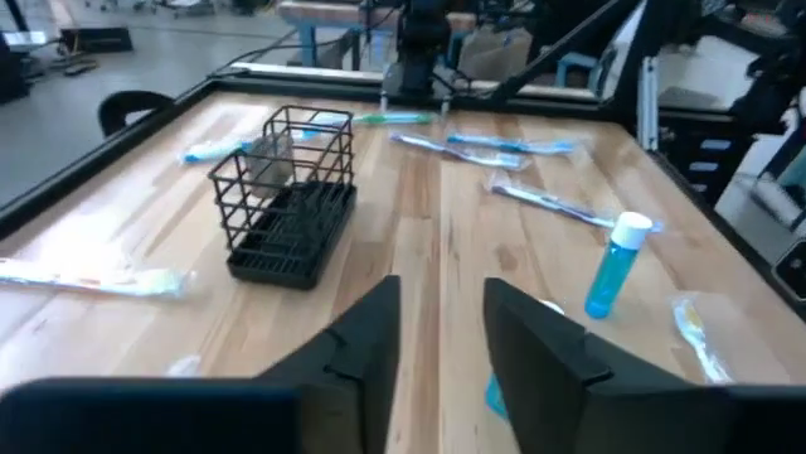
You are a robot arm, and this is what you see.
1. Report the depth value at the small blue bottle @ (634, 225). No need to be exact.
0.29 m.
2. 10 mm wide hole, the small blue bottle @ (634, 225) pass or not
Nope.
